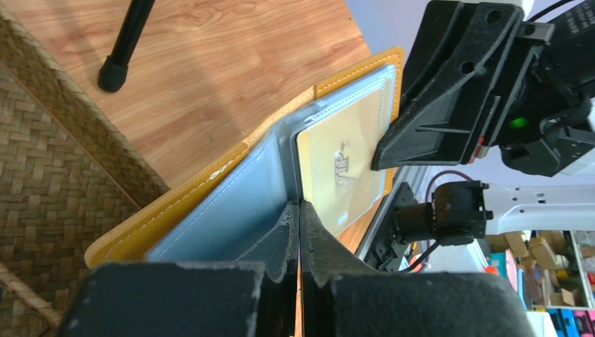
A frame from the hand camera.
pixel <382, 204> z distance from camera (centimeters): 52.5
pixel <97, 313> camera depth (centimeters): 3.1
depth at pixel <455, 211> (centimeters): 43.8
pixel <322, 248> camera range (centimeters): 8.8
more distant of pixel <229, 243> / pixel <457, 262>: pixel <457, 262>
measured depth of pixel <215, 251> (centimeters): 11.0
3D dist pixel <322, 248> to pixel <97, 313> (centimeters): 6.4
